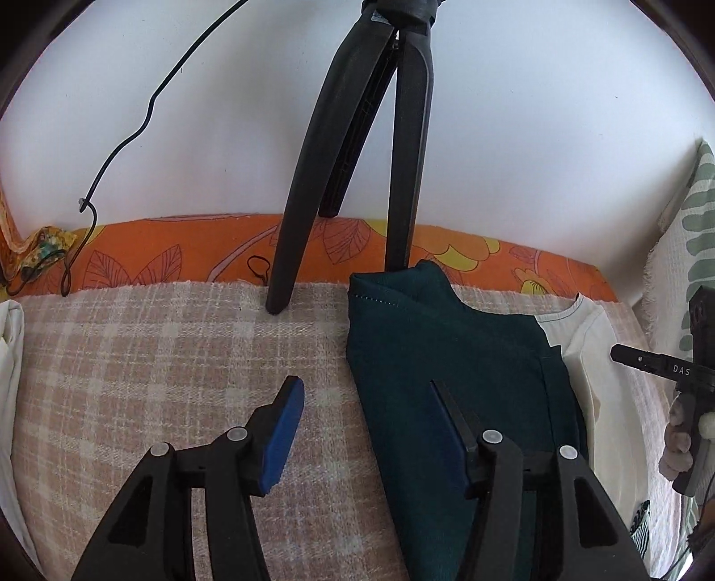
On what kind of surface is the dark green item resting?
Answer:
It is resting mainly on a beige and brown checked cloth.
From the camera, how far is the point at 530,172?
Answer:
The point at 530,172 is at a depth of 206 mm.
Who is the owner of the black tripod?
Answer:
The photo does not show who owns the black tripod, so this cannot be determined.
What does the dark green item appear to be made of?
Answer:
It appears to be fabric.
